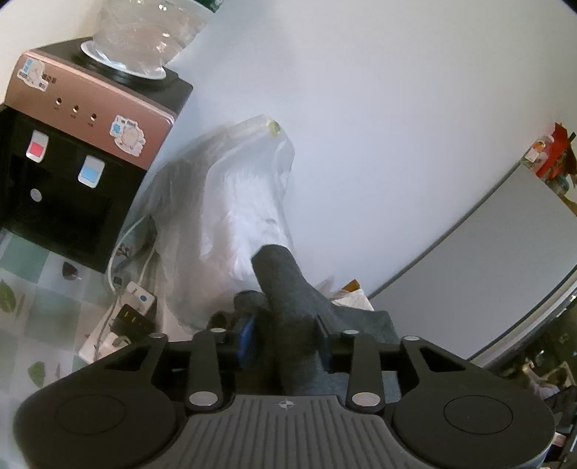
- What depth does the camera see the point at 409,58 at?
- It's about 54.4 centimeters away.
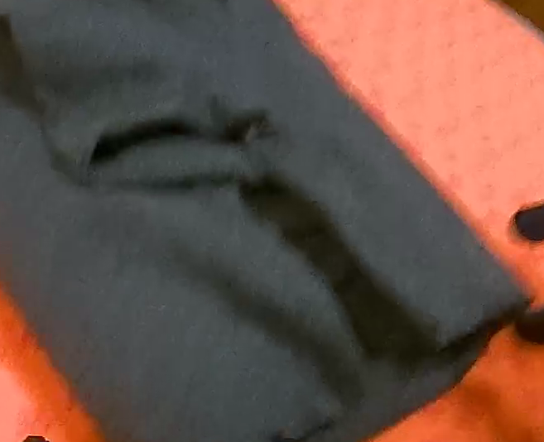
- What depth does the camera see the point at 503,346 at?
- It's about 25.4 centimeters away.
